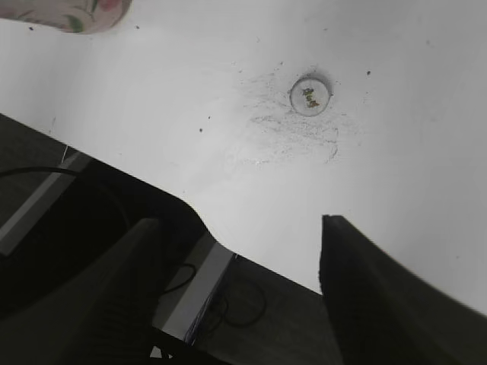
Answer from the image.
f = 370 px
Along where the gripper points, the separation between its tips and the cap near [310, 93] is 17.9 cm.
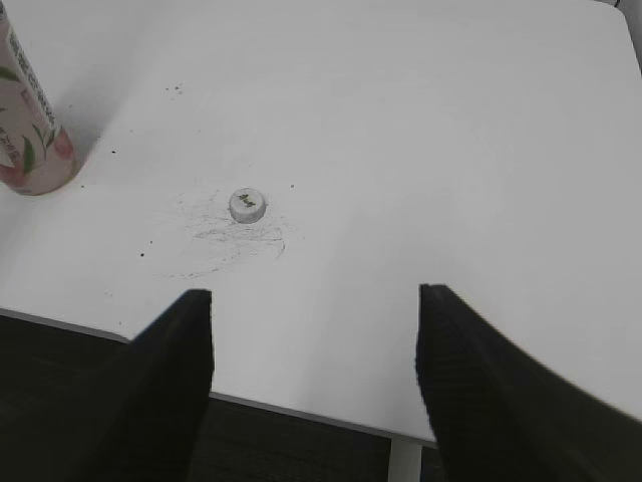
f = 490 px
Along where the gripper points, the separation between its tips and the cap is 28.7 cm.
